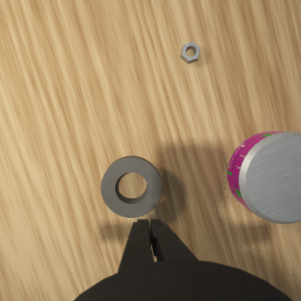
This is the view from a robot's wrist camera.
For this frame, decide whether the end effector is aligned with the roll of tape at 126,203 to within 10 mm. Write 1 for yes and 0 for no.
0

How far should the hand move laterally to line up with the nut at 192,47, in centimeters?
5.0 cm to the right

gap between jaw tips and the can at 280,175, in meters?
0.146 m

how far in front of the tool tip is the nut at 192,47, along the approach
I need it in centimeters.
11.2 cm

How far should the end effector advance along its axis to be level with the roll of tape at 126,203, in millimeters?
99 mm

